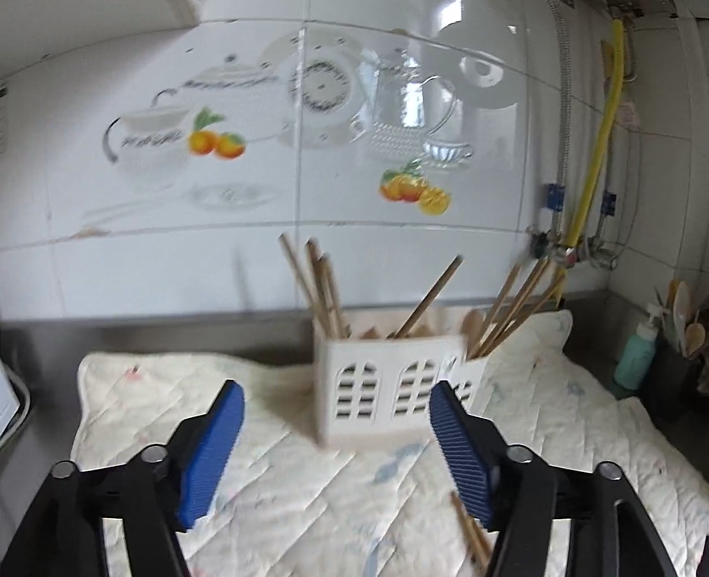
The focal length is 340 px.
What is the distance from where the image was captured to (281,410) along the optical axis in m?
0.395

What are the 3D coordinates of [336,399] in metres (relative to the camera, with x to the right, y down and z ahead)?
(-0.017, 0.109, 0.321)

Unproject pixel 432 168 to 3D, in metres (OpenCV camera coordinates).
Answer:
(0.099, -0.152, 0.404)

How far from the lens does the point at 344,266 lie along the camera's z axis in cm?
42.0

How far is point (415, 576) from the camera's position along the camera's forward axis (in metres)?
0.201

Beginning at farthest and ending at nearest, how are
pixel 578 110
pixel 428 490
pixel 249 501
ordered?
pixel 578 110 > pixel 428 490 > pixel 249 501

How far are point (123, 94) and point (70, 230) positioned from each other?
17.5cm

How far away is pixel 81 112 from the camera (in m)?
0.256

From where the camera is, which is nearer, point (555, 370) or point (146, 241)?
point (146, 241)

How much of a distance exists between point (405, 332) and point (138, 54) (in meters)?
0.421

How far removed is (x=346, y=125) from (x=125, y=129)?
256mm

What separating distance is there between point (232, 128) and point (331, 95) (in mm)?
117

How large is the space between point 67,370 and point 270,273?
335mm

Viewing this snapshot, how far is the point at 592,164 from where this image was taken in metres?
0.416

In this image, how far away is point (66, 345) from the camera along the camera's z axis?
0.332m

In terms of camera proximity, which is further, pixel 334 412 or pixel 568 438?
pixel 568 438

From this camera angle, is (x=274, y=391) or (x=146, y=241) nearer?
(x=146, y=241)

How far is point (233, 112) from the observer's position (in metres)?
0.318

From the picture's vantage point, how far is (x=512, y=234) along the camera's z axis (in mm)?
475

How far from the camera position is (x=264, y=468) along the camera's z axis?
12.06 inches

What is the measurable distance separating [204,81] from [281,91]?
8.8 centimetres

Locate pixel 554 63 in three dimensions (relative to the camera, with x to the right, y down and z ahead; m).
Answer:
(0.330, -0.366, 0.389)

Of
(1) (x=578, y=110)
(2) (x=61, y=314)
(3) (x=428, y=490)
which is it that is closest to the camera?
(3) (x=428, y=490)
